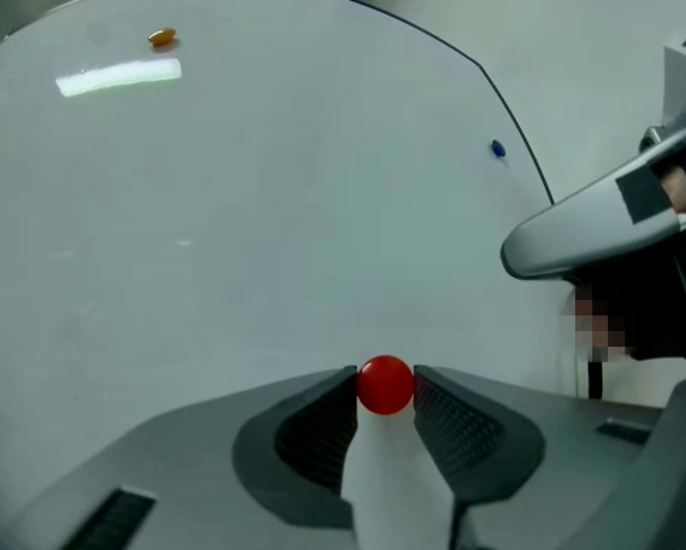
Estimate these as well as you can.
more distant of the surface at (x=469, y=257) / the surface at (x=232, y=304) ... the surface at (x=469, y=257)
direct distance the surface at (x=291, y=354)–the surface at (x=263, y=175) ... 4.1 in
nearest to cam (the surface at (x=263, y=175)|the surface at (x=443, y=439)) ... the surface at (x=443, y=439)
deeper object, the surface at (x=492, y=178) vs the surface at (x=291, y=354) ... the surface at (x=492, y=178)
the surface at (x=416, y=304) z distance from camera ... 5.4 in
